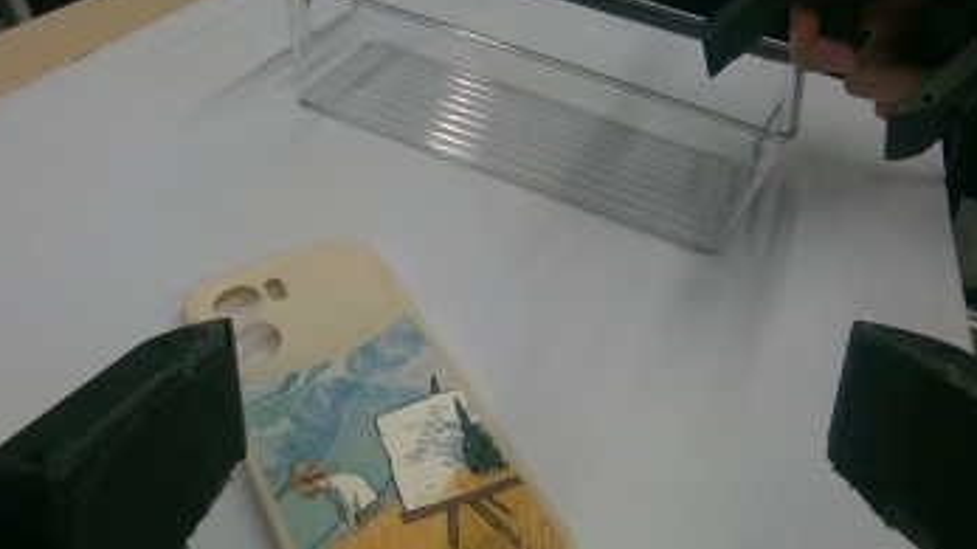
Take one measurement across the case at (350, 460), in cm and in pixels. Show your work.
Physical size ≈ 8.1 cm
Endpoints: (260, 499), (480, 404)
Apparent size = √((480 - 260)² + (499 - 404)²) = 240 px
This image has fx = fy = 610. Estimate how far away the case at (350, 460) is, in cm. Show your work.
Depth = focal length · physical size / apparent size = 610 · 8.1 / 240 = 20.6 cm
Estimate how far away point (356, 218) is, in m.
0.298
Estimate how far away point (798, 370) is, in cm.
27.1
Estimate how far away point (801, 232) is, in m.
0.337
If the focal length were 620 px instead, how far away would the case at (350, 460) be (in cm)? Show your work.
Depth = focal length · physical size / apparent size = 620 · 8.1 / 240 = 20.9 cm
